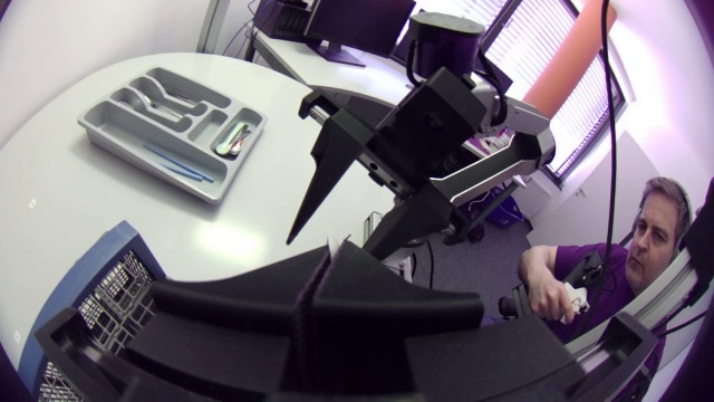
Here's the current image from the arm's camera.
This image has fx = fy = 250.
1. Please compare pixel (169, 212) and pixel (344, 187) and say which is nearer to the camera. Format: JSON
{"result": "pixel (169, 212)"}
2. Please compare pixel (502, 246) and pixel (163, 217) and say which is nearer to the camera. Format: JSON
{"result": "pixel (163, 217)"}
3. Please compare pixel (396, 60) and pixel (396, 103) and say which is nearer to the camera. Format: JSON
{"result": "pixel (396, 103)"}
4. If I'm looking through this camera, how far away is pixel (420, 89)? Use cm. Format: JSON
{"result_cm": 13.9}
